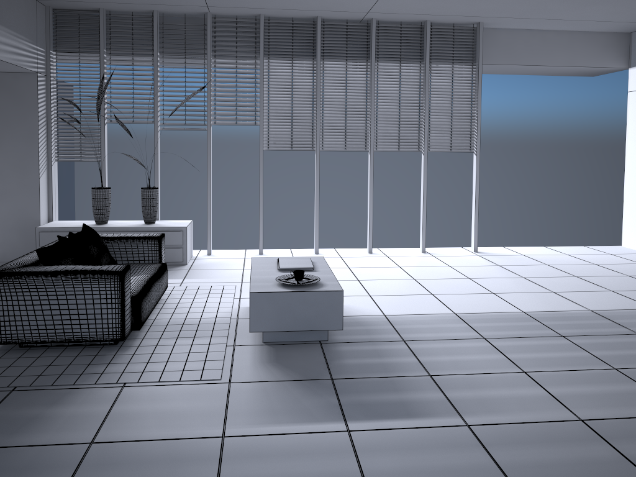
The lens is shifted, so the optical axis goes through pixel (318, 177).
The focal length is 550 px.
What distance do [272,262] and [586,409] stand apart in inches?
103

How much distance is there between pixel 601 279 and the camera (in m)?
5.89

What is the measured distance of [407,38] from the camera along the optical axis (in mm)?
7227

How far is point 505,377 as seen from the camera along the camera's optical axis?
3.31 meters

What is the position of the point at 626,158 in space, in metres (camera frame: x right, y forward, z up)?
(4.42, 7.84, 0.28)

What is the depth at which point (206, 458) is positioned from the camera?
2.42 m

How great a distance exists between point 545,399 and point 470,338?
98cm

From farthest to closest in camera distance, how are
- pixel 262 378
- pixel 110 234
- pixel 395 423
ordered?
pixel 110 234 → pixel 262 378 → pixel 395 423

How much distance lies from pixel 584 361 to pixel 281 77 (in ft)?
15.9

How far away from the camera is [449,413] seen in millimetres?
2852

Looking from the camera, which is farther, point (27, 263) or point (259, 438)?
point (27, 263)

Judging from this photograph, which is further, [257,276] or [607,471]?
[257,276]

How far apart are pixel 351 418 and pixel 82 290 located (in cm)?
197

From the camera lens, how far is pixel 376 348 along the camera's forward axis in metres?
3.78

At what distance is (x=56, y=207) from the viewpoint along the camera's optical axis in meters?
7.01

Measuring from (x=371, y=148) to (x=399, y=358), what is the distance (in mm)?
3859

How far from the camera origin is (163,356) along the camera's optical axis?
3.58 m

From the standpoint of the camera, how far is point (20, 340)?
3.59 m

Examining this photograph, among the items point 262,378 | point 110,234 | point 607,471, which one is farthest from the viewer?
point 110,234

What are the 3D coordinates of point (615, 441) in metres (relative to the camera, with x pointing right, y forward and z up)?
(1.41, 2.60, -1.25)

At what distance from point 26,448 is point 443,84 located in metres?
6.20

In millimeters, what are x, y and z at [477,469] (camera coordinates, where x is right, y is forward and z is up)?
(689, 2358, -1259)

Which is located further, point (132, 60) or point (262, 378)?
point (132, 60)
